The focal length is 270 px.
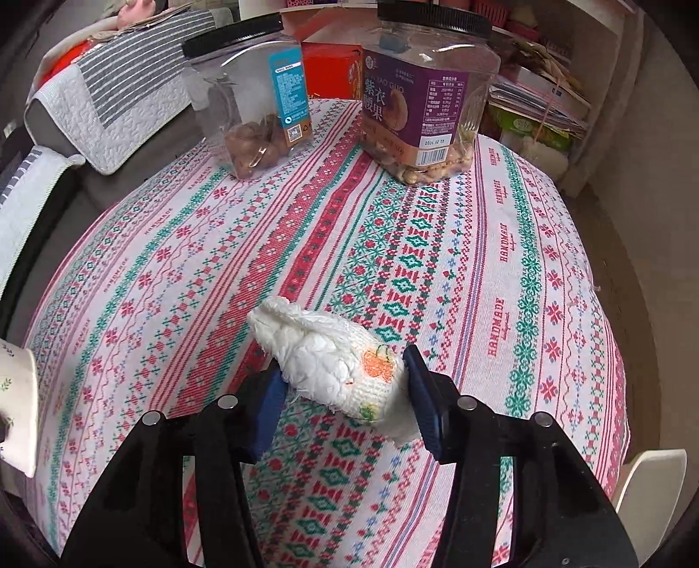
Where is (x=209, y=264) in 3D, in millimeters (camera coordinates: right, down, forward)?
(-106, -16, 184)

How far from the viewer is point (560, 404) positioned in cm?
12.4

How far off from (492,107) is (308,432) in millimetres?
806

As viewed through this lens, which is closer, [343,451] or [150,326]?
[343,451]

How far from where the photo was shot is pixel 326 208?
0.684 ft

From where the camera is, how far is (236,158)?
0.734 feet

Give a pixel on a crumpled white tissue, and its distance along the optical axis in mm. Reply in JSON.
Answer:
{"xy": [332, 358], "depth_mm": 99}

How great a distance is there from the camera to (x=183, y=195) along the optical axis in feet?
0.78

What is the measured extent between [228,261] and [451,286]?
160 millimetres

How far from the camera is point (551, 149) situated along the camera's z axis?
1.715ft

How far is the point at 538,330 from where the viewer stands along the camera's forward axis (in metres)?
0.15

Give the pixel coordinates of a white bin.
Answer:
(651, 490)

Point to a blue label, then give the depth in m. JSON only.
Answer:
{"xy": [288, 86], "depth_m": 0.187}

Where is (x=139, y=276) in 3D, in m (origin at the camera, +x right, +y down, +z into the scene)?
(-0.181, -0.008, 0.180)

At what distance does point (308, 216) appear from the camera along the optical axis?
205 mm

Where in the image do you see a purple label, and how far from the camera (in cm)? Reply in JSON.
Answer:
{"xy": [422, 96], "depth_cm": 15.1}

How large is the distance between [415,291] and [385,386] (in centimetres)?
8.6

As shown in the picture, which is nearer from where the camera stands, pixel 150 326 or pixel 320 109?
pixel 150 326

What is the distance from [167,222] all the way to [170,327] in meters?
0.12

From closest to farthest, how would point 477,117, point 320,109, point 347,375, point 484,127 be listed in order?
point 347,375 → point 477,117 → point 320,109 → point 484,127

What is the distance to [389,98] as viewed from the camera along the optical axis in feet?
0.58
